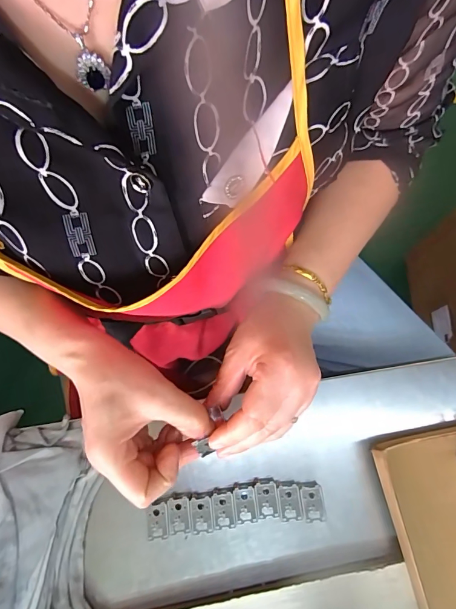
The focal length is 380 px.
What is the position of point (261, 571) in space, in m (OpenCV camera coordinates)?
(0.034, 0.272, 0.383)

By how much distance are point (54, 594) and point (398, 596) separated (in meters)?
0.336

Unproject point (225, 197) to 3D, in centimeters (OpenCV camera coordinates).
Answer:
(-0.1, -5.6, 19.7)

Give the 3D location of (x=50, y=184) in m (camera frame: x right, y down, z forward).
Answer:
(-0.086, -0.058, 0.183)

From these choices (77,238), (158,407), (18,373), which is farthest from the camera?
(18,373)

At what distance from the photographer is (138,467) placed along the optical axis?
0.871ft

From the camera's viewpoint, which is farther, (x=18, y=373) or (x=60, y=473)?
(x=18, y=373)

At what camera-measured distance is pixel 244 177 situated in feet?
0.642

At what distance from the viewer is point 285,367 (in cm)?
25.7

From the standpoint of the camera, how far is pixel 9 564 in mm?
351

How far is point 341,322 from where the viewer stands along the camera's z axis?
48.6 centimetres

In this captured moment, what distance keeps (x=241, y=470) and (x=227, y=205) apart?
32.5cm

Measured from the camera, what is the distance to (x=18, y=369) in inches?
52.05

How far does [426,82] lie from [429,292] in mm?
932

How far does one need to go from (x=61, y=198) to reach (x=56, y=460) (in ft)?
1.064

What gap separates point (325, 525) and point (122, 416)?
26.7cm

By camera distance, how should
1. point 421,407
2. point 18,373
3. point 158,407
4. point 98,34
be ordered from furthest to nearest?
1. point 18,373
2. point 421,407
3. point 158,407
4. point 98,34

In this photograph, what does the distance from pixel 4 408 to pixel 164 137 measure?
1360mm

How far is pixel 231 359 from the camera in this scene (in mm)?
295

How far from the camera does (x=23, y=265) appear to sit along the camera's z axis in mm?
208

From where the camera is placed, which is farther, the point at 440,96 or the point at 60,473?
the point at 60,473

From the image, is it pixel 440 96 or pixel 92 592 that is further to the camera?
pixel 92 592

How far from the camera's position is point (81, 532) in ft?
1.299
